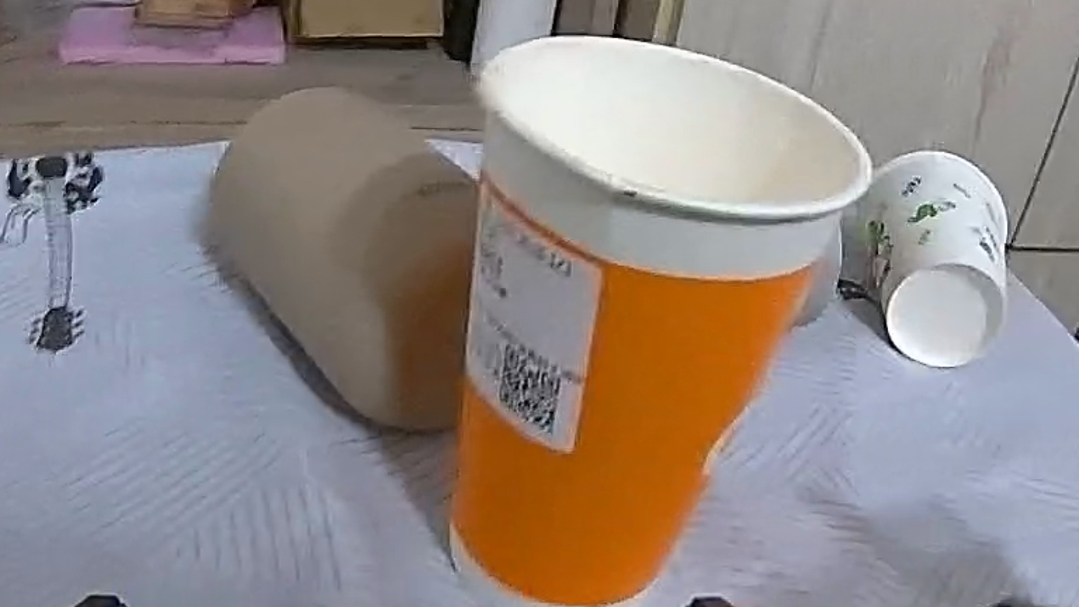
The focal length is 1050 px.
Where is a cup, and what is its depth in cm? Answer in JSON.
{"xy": [666, 196], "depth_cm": 17.7}
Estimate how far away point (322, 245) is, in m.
0.300
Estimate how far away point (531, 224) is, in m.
0.198
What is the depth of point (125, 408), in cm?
31.3
